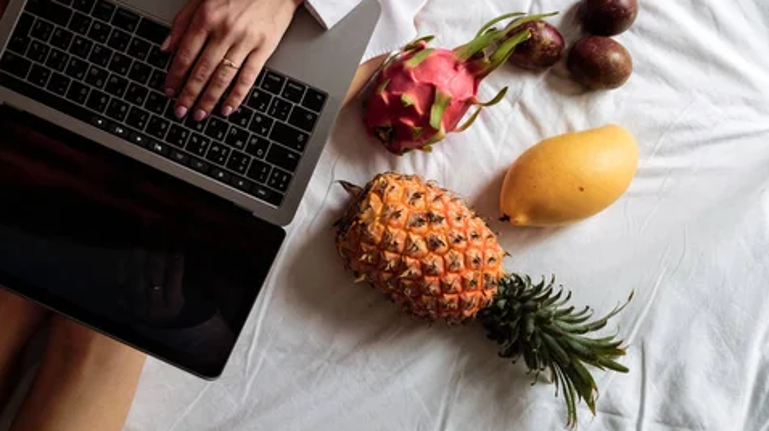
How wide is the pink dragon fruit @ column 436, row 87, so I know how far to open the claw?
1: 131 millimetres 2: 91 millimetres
2
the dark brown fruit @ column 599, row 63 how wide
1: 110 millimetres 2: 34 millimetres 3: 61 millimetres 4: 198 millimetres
3
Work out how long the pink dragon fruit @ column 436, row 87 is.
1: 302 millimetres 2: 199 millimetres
2
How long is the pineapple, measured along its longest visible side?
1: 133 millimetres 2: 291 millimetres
2
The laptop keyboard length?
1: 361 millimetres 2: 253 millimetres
2
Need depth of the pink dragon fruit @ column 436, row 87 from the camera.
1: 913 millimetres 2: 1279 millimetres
1
